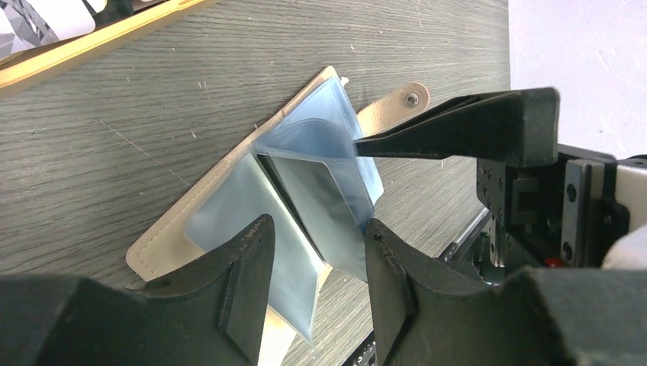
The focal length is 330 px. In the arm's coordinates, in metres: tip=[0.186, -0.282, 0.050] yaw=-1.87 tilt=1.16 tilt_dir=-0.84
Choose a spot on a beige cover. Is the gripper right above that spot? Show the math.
Beige cover: at (162, 251)
Going straight down, the gripper lands at: (317, 224)
Offset right in the picture ≈ -0.051 m
Offset up in the picture ≈ -0.010 m
Picture right, in the arm's axes = (cos(yaw), sin(yaw)) = (cos(-1.87), sin(-1.87)) = (-0.295, -0.956)
Picture up, in the arm's axes = (-sin(yaw), cos(yaw)) = (0.956, -0.295)
Move = offset right · picture right + offset up · picture up = -0.051 · (-0.295, -0.956) + (-0.010) · (0.956, -0.295) = (0.005, 0.052) m
Target = tip + move = (0.186, -0.282) + (0.005, 0.052) = (0.191, -0.230) m
Length of the move = √(0.005² + 0.052²) = 0.052 m
Lined up (within 0.02 m)? 0.052 ≥ 0.02, so no
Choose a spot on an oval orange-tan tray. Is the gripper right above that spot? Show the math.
Oval orange-tan tray: at (41, 62)
Going straight down, the gripper lands at: (317, 224)
Offset right in the picture ≈ -0.099 m
Offset up in the picture ≈ 0.042 m
Picture right, in the arm's axes = (cos(yaw), sin(yaw)) = (cos(-1.87), sin(-1.87)) = (-0.295, -0.956)
Picture up, in the arm's axes = (-sin(yaw), cos(yaw)) = (0.956, -0.295)
Move = offset right · picture right + offset up · picture up = -0.099 · (-0.295, -0.956) + 0.042 · (0.956, -0.295) = (0.069, 0.082) m
Target = tip + move = (0.186, -0.282) + (0.069, 0.082) = (0.255, -0.200) m
Length of the move = √(0.069² + 0.082²) = 0.107 m
Lined up (within 0.02 m)? 0.107 ≥ 0.02, so no
